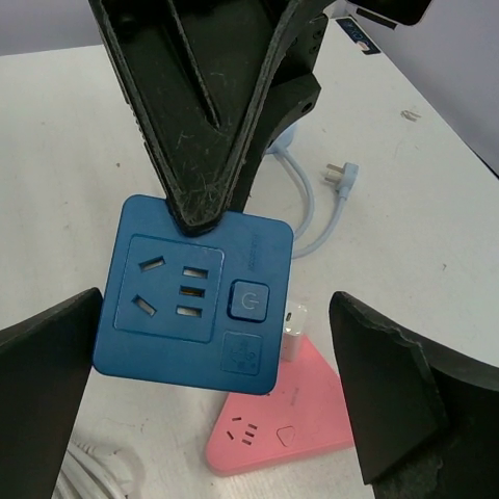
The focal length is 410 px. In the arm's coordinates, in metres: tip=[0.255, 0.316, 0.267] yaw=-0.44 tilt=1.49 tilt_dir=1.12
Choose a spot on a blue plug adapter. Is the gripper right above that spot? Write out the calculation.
Blue plug adapter: pixel (192, 312)
Spot straight below the gripper: (215, 300)
Offset right in the image ~ -0.009 m
Offset up in the image ~ -0.012 m
Image right, in the arm's axes = (cos(yaw), sin(yaw)) = (cos(-0.44), sin(-0.44)) = (0.905, -0.426)
Image up, in the arm's axes = (-sin(yaw), cos(yaw)) = (0.426, 0.905)
Move = offset right * image right + offset up * image up = -0.009 * (0.905, -0.426) + (-0.012) * (0.426, 0.905) = (-0.013, -0.007) m
Goal = tip + move = (0.255, 0.316) + (-0.013, -0.007) = (0.242, 0.309) m
Distance to move = sqrt((-0.013)**2 + (-0.007)**2) = 0.015 m
Lined up (within 0.02 m)? 0.015 < 0.02, so yes
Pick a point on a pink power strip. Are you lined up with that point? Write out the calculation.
Pink power strip: pixel (298, 421)
Spot straight below the gripper: (215, 300)
Offset right in the image ~ 0.086 m
Offset up in the image ~ 0.005 m, after correcting for the viewing angle (in raw pixels, the point is below the landing spot)
Image right, in the arm's axes = (cos(yaw), sin(yaw)) = (cos(-0.44), sin(-0.44)) = (0.905, -0.426)
Image up, in the arm's axes = (-sin(yaw), cos(yaw)) = (0.426, 0.905)
Move = offset right * image right + offset up * image up = 0.086 * (0.905, -0.426) + 0.005 * (0.426, 0.905) = (0.080, -0.032) m
Goal = tip + move = (0.255, 0.316) + (0.080, -0.032) = (0.335, 0.284) m
Distance to move = sqrt(0.080**2 + (-0.032)**2) = 0.086 m
Lined up (within 0.02 m)? 0.086 >= 0.02, so no
